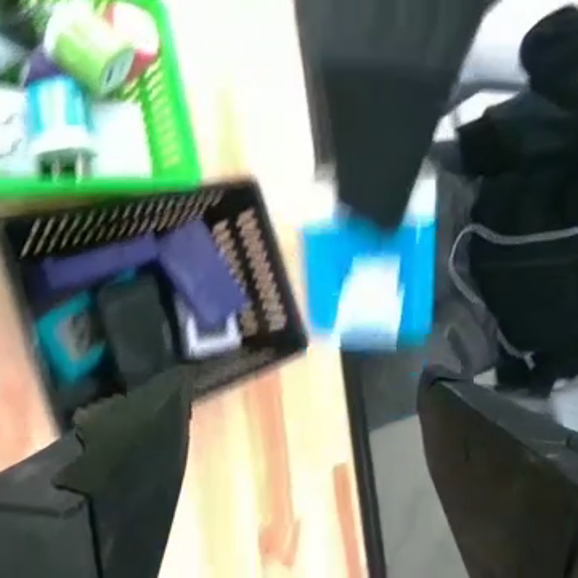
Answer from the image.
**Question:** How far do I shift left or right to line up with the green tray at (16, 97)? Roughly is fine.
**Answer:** 13 cm left

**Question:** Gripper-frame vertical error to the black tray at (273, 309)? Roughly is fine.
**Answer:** 6 cm down

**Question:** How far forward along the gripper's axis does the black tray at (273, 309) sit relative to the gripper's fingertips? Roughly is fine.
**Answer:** roughly 21 cm

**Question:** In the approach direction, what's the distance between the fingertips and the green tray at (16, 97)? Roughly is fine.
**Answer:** roughly 18 cm

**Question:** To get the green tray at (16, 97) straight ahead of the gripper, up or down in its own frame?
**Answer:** up

